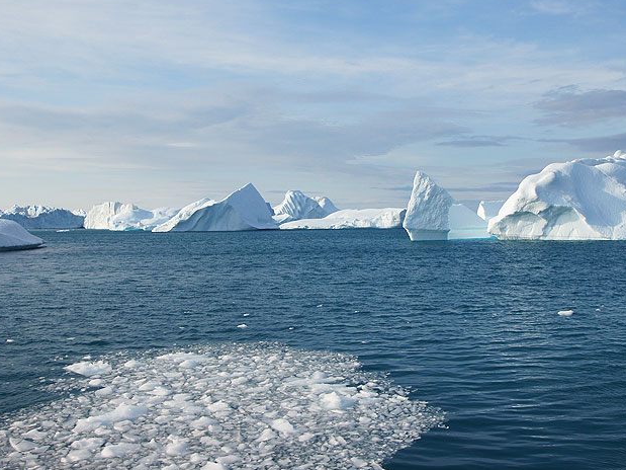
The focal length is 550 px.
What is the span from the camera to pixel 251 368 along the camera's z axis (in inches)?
426

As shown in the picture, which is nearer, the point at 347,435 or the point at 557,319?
the point at 347,435

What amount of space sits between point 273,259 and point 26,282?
55.1ft

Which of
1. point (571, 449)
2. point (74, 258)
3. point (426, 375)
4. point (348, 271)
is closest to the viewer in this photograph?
point (571, 449)

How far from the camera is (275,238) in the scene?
3180 inches

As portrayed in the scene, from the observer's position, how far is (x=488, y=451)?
21.9ft

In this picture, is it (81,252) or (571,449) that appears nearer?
(571,449)

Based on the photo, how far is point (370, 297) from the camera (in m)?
20.4

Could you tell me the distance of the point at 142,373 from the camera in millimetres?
10741

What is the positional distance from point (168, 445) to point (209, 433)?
23.2 inches

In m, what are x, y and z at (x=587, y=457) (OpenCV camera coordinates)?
(3.33, 2.70, 6.36)

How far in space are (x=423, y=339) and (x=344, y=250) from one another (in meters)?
39.3

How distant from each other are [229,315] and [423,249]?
3443cm

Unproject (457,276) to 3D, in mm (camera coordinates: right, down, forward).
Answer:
(7313, 2073, 26986)

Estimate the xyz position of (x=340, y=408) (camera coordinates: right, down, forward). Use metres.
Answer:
(0.43, 2.65, 8.34)

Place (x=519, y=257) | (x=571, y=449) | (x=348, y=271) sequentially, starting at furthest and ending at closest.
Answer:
1. (x=519, y=257)
2. (x=348, y=271)
3. (x=571, y=449)

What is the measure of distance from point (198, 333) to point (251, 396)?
19.4ft

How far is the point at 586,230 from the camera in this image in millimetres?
44353

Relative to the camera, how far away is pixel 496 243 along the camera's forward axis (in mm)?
55672

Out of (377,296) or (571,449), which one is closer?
(571,449)

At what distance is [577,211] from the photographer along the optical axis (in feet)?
138

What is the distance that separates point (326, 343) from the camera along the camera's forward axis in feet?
42.7

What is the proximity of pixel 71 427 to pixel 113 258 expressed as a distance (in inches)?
1522
